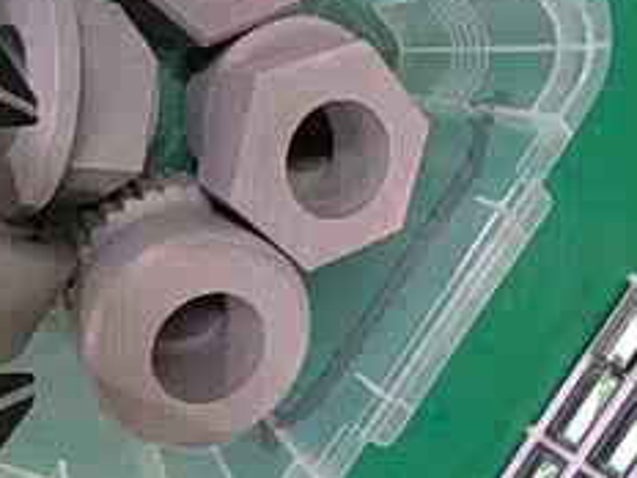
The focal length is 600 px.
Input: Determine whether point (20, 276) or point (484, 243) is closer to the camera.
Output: point (20, 276)
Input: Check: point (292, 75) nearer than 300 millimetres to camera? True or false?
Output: True
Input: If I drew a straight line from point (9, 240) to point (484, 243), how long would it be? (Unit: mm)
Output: 186
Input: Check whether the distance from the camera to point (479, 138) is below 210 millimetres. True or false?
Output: False
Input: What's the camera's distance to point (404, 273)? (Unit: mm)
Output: 276
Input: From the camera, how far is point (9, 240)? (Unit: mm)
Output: 201
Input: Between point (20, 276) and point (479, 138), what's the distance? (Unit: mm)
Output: 206
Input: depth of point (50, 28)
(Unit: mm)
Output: 197
